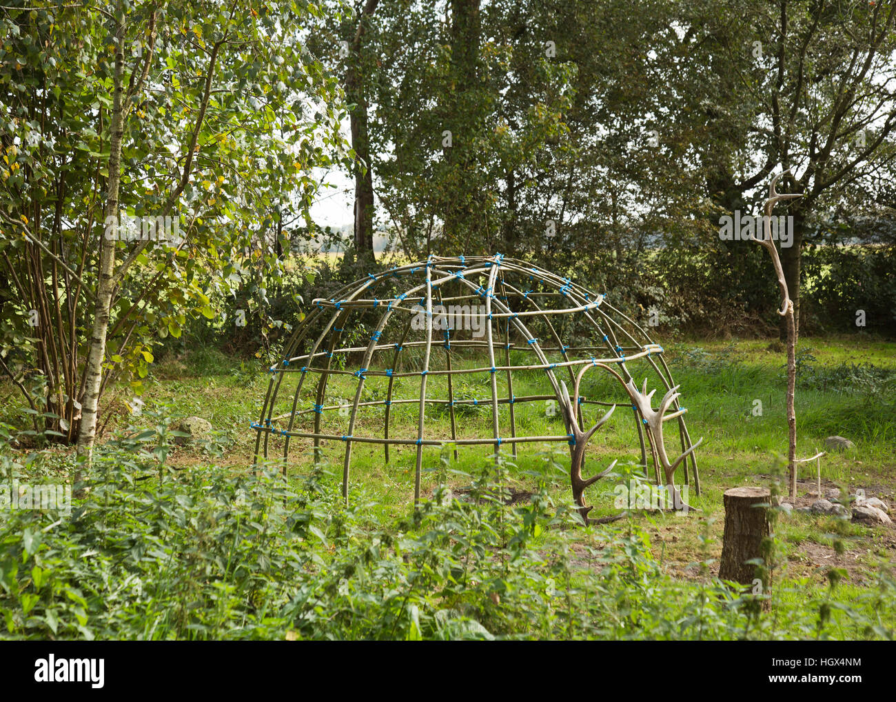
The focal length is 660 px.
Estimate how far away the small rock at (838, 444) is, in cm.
705.9
